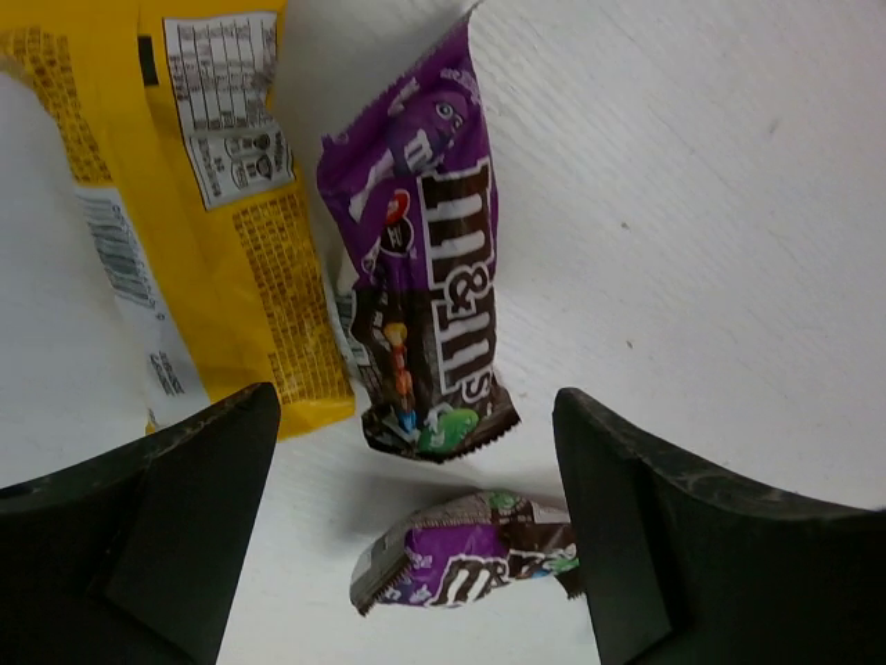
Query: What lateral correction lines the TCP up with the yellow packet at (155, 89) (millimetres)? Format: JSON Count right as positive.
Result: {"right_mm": -49}
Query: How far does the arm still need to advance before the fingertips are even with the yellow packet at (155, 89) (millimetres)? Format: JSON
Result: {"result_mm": 22}
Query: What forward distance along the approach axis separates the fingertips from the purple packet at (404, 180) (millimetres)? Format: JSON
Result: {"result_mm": 27}
